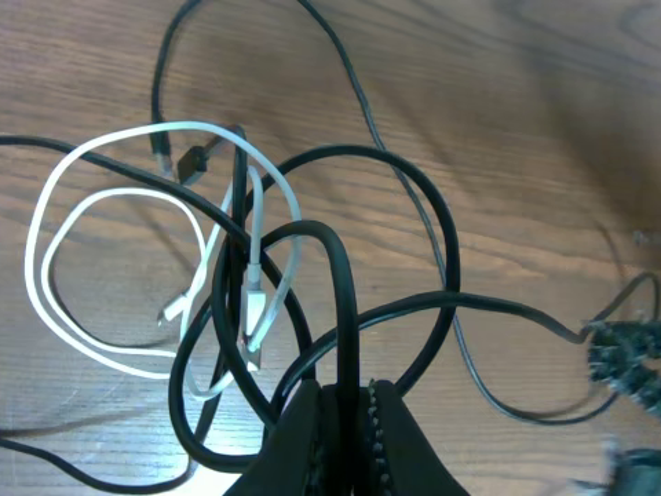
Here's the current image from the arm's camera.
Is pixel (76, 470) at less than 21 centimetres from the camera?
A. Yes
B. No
B.
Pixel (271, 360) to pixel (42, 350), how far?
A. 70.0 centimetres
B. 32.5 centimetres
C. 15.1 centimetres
C.
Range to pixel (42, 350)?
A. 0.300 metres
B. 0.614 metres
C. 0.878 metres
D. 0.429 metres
A.
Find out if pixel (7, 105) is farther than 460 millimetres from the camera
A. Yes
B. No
B.
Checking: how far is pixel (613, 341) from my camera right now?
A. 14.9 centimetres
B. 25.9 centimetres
A.
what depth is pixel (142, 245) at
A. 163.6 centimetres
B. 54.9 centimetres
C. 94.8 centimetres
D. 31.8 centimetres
D.
